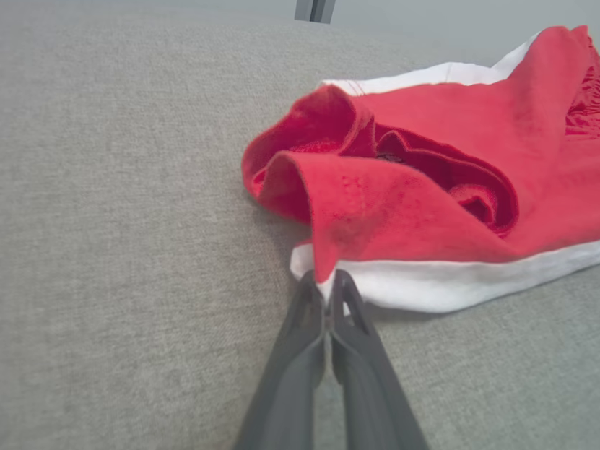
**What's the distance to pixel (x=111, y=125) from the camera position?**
The camera sees pixel (x=111, y=125) at a depth of 16.5cm.

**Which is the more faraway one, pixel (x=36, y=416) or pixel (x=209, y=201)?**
For pixel (x=36, y=416) versus pixel (x=209, y=201), the deeper object is pixel (x=209, y=201).

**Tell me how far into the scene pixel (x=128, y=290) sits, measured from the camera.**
Judging by eye, pixel (x=128, y=290) is 11.5cm from the camera.

